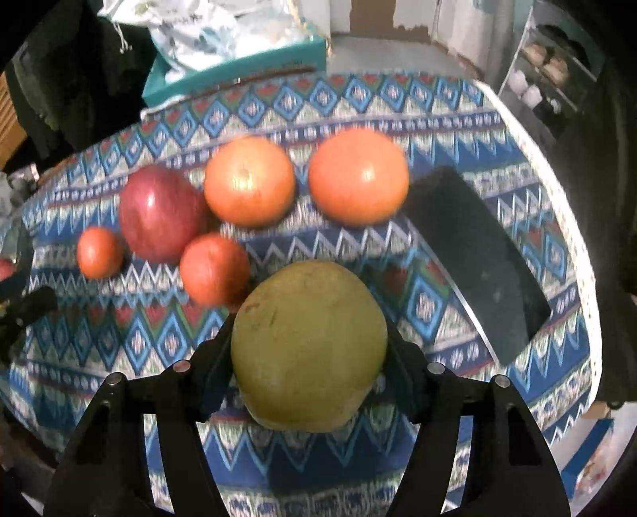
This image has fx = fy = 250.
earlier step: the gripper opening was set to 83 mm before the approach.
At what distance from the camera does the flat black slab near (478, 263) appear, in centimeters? It's 14.6 centimeters away.
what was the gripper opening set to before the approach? 83 mm
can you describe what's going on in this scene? a black gripper is reaching over a round table covered with a blue patterned cloth, with its jaws on either side of a piece of fruit. several other round fruits and a flat dark device are also on the table. there's some clutter around it, including a rack with shoes in the background.
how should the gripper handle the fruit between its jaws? close gently and evenly around its middle so it doesn't get bruised or roll away.
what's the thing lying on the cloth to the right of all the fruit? it's a flat black device that looks like a phone or tablet.
